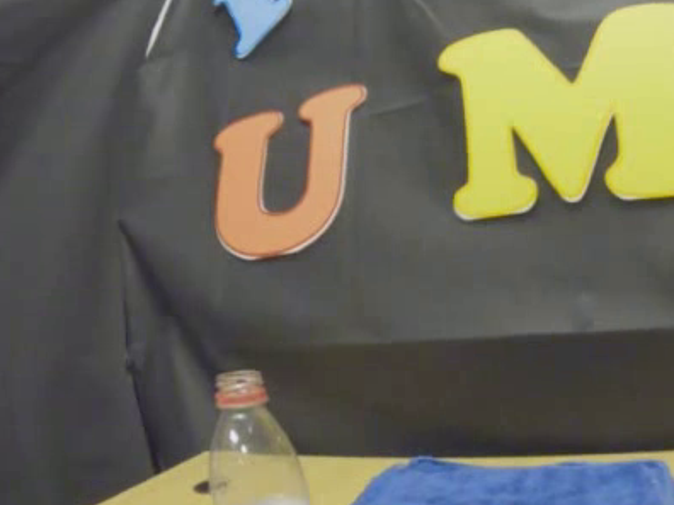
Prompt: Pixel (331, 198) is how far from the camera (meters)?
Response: 0.890 meters.

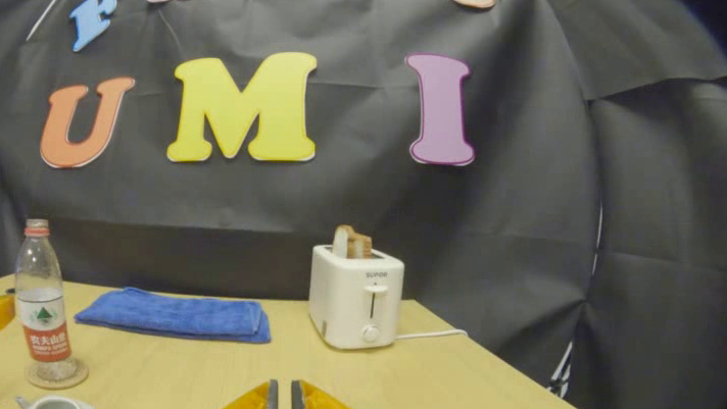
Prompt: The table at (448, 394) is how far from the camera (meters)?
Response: 0.359 meters.

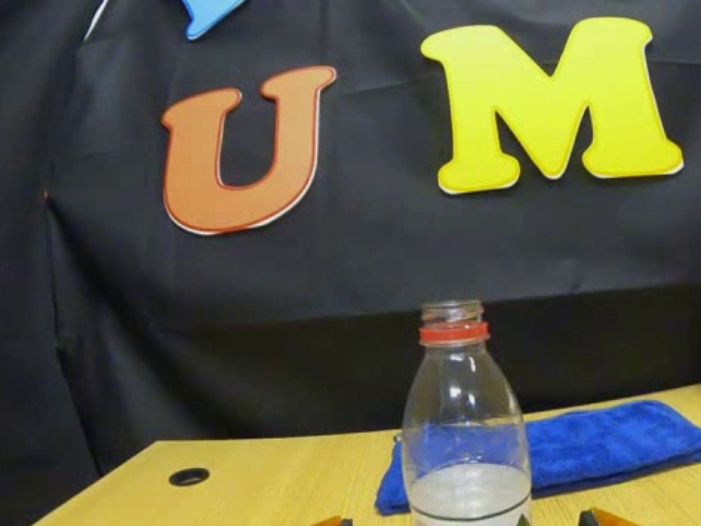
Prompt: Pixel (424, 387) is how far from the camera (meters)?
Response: 0.190 meters.

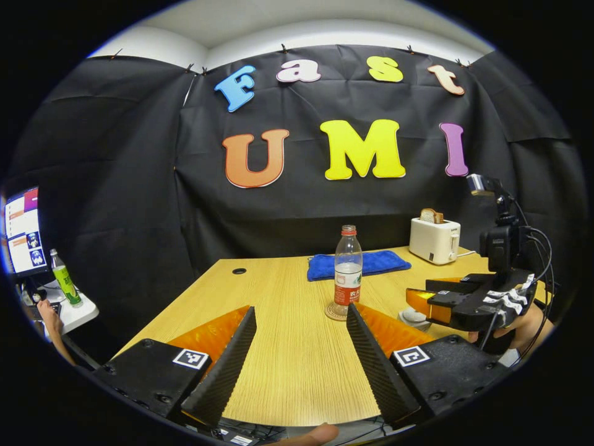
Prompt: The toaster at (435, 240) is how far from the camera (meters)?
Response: 0.540 meters.

